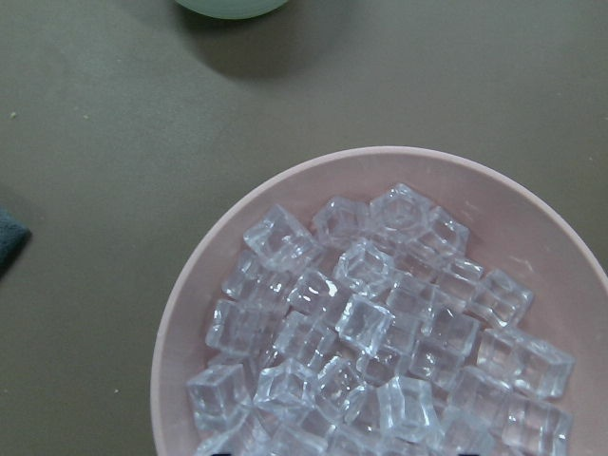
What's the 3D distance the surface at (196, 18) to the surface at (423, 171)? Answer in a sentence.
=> Measured point to point, the surface at (196, 18) and the surface at (423, 171) are 8 inches apart.
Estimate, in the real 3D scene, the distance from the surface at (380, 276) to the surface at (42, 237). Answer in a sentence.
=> Between the surface at (380, 276) and the surface at (42, 237), the distance is 9 inches.
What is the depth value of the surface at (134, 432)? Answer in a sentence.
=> The range from the camera to the surface at (134, 432) is 11 inches.
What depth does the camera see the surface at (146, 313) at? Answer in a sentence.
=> The camera is separated from the surface at (146, 313) by 11 inches.
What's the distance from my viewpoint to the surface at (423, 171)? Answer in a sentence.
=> The image puts the surface at (423, 171) at a depth of 8 inches.
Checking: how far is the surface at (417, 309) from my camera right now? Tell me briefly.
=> The surface at (417, 309) is at a depth of 9 inches.
